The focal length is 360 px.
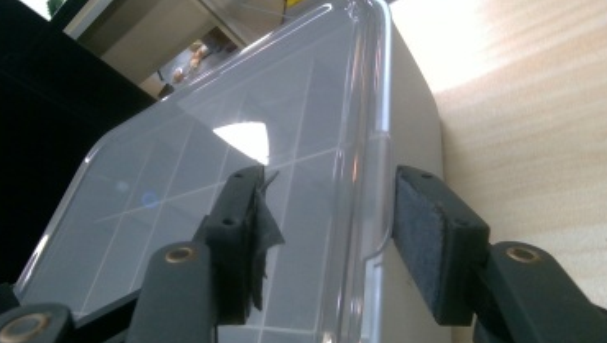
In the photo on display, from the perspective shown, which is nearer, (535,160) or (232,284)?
(232,284)

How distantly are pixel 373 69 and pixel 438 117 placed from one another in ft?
0.311

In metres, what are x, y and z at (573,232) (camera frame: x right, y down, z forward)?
(0.113, 0.025, 0.151)

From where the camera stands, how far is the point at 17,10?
822mm

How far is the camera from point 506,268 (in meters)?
0.064

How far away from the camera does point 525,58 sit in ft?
0.654

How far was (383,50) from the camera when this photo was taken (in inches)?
5.50

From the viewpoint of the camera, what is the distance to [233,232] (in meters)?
0.072

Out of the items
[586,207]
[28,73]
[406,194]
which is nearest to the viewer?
[406,194]

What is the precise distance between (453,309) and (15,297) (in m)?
0.299

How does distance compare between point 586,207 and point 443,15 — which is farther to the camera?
point 443,15

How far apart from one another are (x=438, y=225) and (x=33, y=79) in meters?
1.069

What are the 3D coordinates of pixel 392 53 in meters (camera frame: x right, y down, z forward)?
(0.035, -0.047, 0.141)

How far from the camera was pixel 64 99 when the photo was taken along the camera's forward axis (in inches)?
35.38

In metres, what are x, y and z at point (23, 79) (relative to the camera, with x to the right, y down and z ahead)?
(-0.676, -0.222, 0.840)

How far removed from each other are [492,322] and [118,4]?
1.194m

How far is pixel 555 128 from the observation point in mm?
173

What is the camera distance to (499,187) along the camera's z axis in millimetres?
177

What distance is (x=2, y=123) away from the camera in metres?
0.803

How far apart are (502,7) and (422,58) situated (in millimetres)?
55

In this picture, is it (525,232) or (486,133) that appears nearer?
(525,232)

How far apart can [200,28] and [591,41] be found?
106.4cm

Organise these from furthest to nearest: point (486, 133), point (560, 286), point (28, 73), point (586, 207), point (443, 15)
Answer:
point (28, 73) > point (443, 15) > point (486, 133) > point (586, 207) > point (560, 286)
